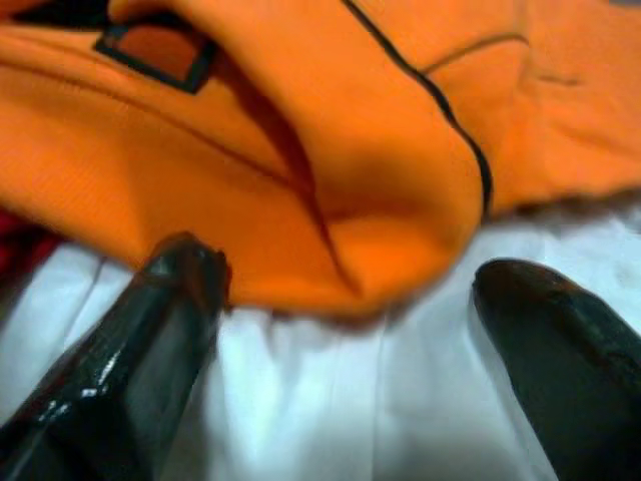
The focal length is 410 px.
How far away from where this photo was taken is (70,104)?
0.102 meters

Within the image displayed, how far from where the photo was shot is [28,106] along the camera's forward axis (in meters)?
0.105

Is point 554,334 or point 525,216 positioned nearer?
point 554,334

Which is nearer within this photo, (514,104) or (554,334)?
(554,334)

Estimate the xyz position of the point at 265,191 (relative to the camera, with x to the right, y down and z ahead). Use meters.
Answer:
(-0.014, -0.012, 0.107)

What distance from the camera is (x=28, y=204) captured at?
0.315 ft

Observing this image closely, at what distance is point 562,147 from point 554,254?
4.0cm

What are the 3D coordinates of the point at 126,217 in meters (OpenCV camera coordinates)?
(-0.048, -0.005, 0.100)

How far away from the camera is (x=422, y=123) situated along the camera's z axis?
3.89 inches

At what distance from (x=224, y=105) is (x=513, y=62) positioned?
0.089m

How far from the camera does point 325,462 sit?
0.090 meters

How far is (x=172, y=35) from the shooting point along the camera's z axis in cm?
10.5

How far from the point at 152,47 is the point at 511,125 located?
4.25 inches

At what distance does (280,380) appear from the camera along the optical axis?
9.6cm

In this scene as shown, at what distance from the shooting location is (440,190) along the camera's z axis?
10.1 centimetres

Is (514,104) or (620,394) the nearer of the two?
(620,394)

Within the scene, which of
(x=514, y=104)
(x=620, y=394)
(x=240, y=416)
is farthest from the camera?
(x=514, y=104)

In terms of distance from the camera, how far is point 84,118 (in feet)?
0.335

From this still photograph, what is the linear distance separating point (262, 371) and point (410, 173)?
59 mm

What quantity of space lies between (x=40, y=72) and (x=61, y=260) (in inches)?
1.95

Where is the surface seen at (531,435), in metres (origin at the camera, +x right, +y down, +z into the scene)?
(0.048, 0.045, 0.092)

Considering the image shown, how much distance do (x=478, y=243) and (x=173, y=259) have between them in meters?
0.086

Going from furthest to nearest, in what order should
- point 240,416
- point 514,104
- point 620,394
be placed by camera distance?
point 514,104
point 240,416
point 620,394
